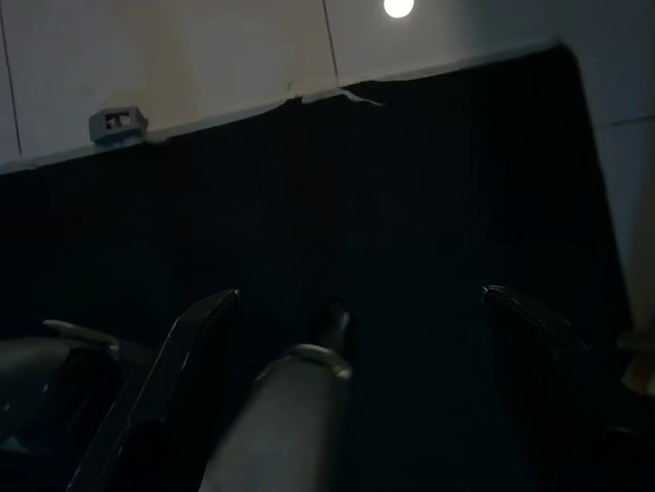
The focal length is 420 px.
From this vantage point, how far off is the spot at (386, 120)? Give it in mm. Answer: Roughly 701 millimeters.
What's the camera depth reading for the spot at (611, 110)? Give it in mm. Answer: Roughly 690 millimeters.
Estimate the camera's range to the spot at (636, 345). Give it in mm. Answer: Roughly 604 millimeters.
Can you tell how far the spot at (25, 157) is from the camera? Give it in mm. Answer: Roughly 736 millimeters.
